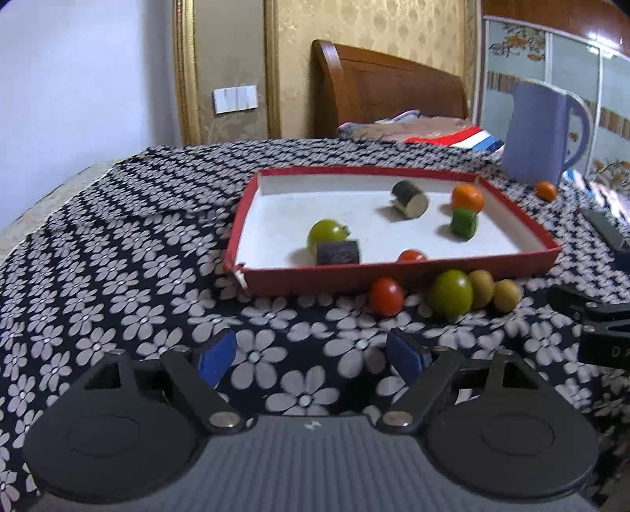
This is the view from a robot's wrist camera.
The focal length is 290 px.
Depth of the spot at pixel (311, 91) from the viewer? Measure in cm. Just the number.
118
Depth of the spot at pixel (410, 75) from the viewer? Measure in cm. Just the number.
148
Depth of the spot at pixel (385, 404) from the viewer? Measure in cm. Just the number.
14
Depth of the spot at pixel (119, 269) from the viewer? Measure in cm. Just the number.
25
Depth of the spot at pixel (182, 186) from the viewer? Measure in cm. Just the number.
43
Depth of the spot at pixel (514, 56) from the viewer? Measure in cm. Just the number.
216
